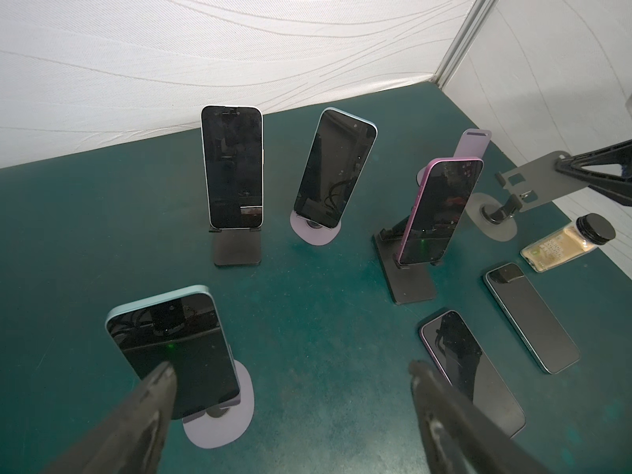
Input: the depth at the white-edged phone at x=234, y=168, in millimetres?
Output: 321 mm.
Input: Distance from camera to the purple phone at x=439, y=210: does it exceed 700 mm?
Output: Nope.
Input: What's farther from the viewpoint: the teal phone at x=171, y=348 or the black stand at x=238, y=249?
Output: The black stand.
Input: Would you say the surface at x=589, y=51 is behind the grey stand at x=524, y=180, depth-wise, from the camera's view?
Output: Yep.
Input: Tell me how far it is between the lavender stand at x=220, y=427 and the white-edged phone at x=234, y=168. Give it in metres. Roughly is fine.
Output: 0.28 m.
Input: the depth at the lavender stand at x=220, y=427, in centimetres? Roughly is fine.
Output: 30 cm.
